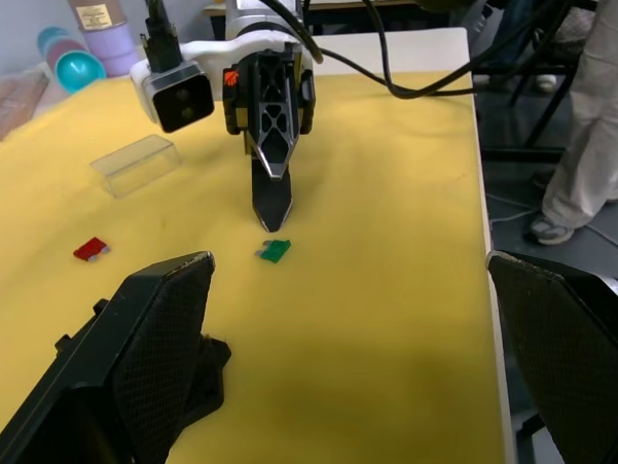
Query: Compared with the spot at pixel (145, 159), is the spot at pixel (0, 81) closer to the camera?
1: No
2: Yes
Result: 1
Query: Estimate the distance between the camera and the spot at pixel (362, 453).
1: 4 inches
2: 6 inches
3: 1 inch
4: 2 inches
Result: 2
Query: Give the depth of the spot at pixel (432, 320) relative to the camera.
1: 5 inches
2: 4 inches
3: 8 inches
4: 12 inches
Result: 3
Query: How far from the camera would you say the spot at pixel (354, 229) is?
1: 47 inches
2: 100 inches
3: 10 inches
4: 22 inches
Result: 3
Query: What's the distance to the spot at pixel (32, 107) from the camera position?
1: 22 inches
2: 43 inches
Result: 1
